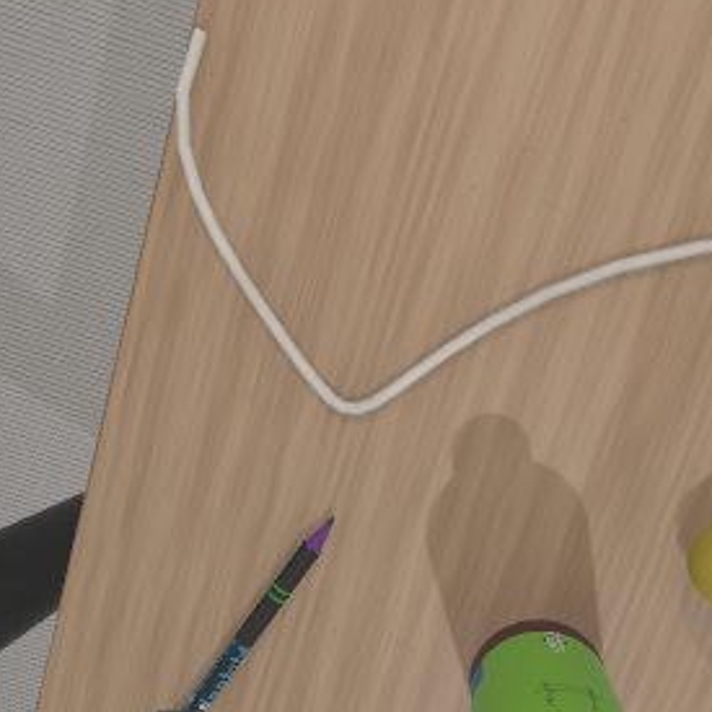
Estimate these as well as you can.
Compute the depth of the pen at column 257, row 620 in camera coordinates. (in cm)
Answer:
35.5 cm
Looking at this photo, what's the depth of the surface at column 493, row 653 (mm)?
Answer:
331 mm
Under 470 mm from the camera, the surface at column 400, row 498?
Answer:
yes
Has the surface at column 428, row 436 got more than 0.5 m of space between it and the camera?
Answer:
no
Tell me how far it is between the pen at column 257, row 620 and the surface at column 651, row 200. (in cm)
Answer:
25.9 cm
